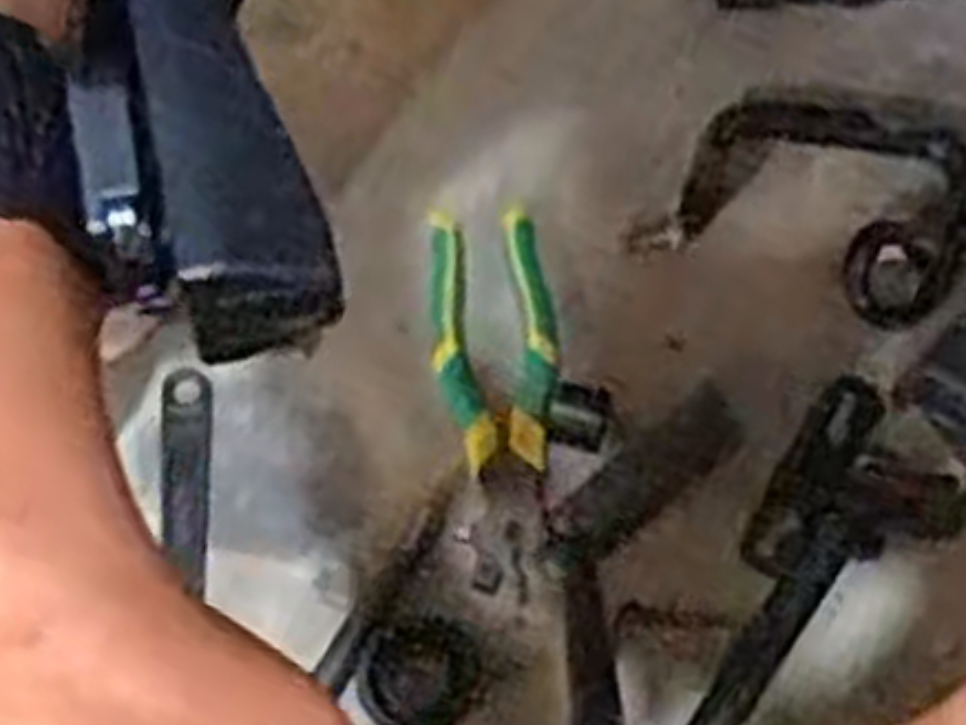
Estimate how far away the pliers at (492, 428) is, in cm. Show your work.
Edges: (506, 210), (526, 604)
Real span across the line of sight ~ 18.9 cm
Apparent span = sqrt((526 - 506)**2 + (604 - 210)**2) = 395 px
Focal length ~ 1680 px
Distance from the camera = focal length * real span / apparent span = 1680 * 18.9 / 395 = 80.4 cm
